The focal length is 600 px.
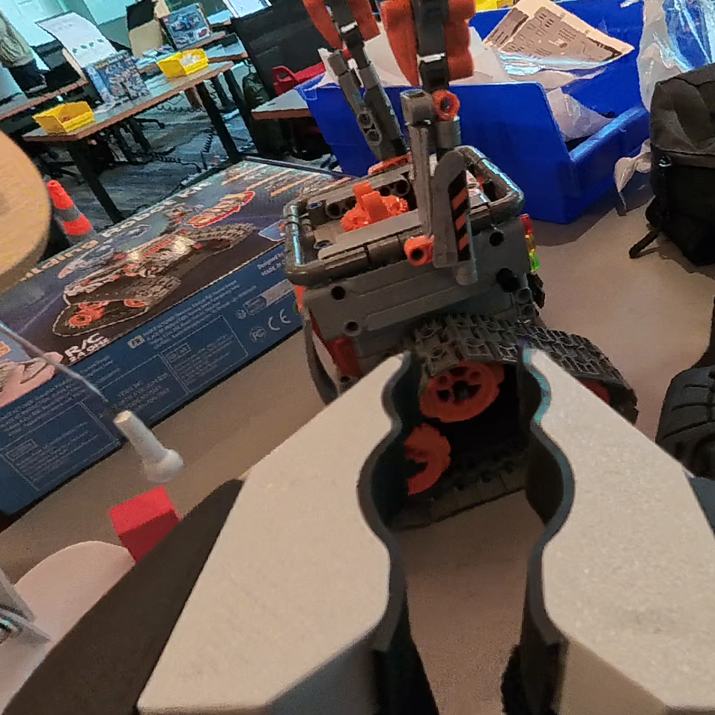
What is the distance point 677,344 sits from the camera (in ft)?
0.978

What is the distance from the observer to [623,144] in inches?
16.86

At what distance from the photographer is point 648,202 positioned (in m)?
0.431

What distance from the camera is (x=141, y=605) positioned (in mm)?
77

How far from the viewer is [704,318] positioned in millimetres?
306

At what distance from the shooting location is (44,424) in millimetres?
380

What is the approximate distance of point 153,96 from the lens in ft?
13.551

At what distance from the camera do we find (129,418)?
0.627 feet

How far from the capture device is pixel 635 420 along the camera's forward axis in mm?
247
